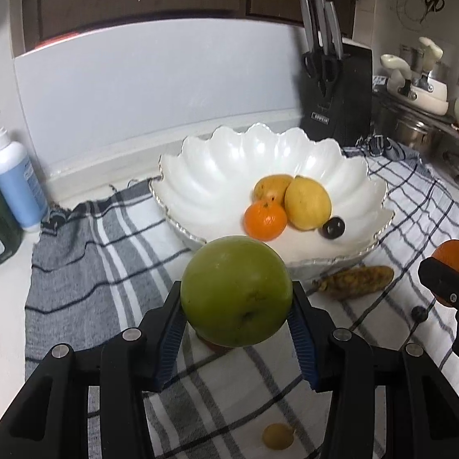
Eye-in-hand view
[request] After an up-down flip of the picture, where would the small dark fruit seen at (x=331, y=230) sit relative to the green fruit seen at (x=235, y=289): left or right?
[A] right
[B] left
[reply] A
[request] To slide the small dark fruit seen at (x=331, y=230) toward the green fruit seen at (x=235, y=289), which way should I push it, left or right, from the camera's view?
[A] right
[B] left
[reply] B
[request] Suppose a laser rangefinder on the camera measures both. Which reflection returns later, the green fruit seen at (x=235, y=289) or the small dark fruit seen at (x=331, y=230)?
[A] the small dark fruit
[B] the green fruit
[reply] A
